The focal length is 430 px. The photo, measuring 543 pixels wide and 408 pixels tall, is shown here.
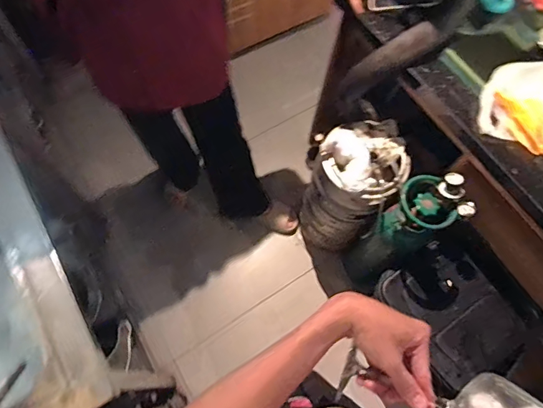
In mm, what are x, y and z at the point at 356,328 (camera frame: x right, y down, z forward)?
(90, 130, 465)

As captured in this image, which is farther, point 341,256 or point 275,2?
point 275,2

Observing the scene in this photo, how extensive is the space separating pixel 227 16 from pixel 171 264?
0.992 m

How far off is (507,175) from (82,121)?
1515 mm

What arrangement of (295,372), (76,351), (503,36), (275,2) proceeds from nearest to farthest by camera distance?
(295,372)
(76,351)
(503,36)
(275,2)

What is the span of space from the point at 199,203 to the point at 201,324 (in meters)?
0.426

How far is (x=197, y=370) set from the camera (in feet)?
4.864

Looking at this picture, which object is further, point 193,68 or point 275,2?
point 275,2

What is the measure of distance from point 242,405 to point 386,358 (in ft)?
0.508

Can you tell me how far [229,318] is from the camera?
62.01 inches

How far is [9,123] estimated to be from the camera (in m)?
1.131

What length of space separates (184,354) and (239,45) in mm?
1204

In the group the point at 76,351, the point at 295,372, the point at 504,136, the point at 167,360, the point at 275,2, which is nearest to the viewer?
the point at 295,372

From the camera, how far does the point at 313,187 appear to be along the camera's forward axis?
50.32 inches

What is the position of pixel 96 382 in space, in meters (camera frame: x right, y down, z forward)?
(-0.279, 0.281, 0.708)

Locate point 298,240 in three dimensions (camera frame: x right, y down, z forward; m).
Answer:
(0.103, 0.133, 1.628)

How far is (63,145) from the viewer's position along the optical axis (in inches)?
65.30

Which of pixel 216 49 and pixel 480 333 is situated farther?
pixel 480 333

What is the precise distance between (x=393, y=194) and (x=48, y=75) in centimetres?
133.7

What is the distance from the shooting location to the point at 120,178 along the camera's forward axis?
1.837 meters

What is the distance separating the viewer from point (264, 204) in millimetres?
1554

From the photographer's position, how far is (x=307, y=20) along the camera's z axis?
172.3 centimetres

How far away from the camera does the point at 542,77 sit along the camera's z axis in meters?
0.927
